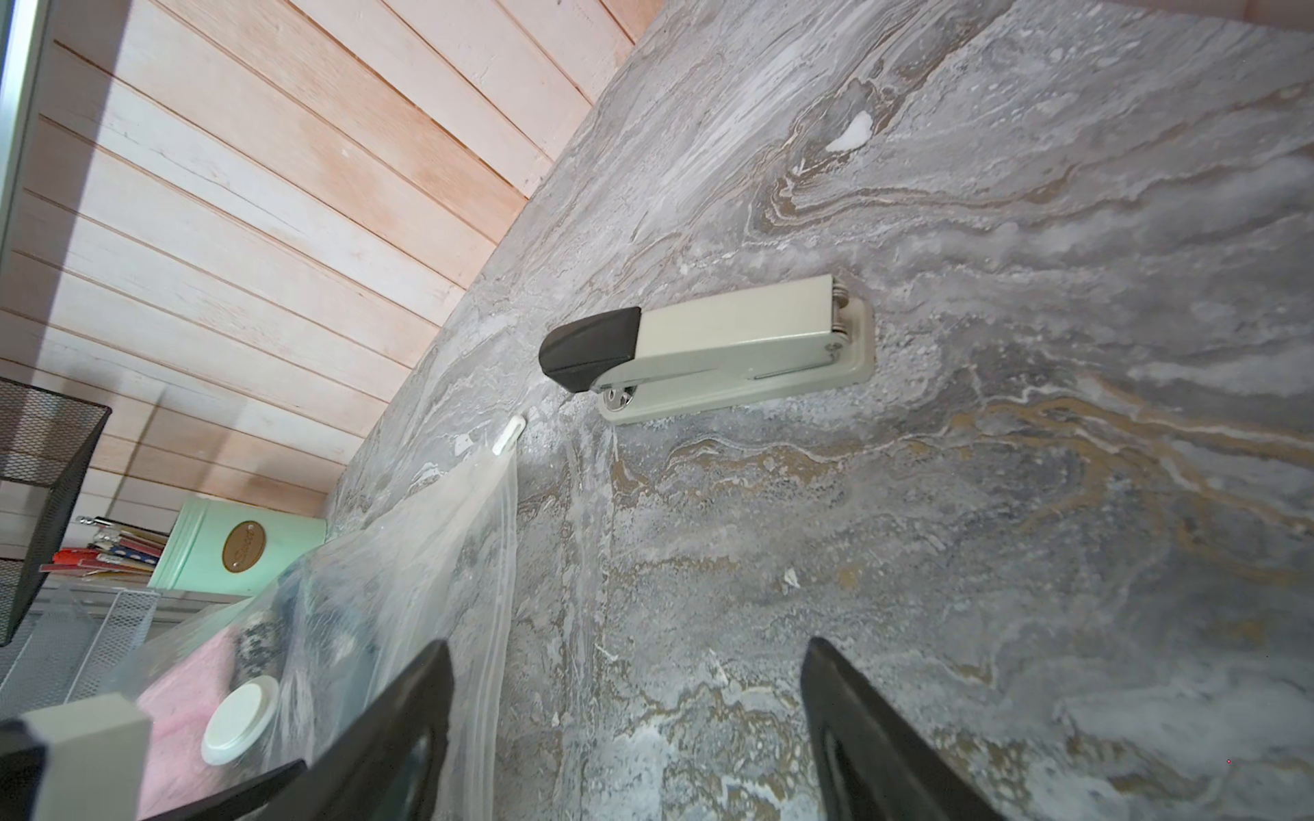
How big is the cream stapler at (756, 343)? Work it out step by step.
Physical span ≈ 14.7 cm
Edge pixels: (552, 379), (872, 323)
Apparent span = √((872 - 552)² + (379 - 323)²) = 325 px
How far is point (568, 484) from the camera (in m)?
0.29
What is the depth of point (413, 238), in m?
0.52
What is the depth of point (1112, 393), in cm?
12.6
